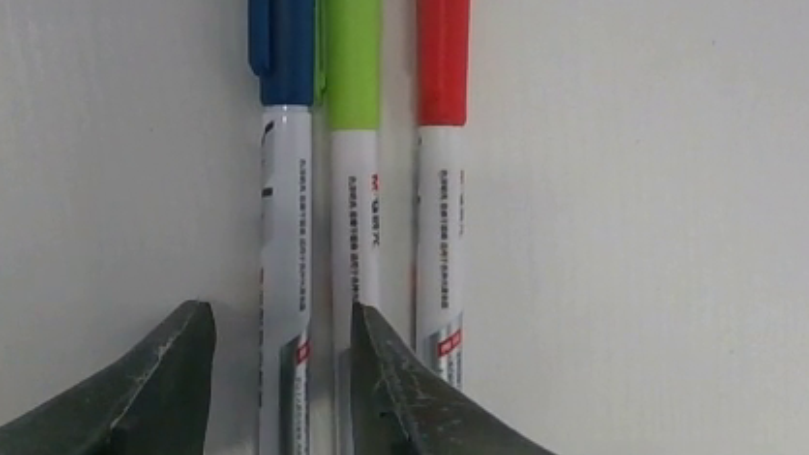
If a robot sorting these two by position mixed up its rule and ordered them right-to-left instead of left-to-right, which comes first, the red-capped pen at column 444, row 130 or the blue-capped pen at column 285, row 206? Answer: the red-capped pen
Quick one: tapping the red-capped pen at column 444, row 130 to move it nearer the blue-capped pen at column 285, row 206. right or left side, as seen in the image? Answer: right
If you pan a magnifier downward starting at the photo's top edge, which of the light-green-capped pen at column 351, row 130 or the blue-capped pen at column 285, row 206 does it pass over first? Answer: the light-green-capped pen
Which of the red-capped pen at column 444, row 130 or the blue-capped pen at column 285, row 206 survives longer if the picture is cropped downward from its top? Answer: the blue-capped pen
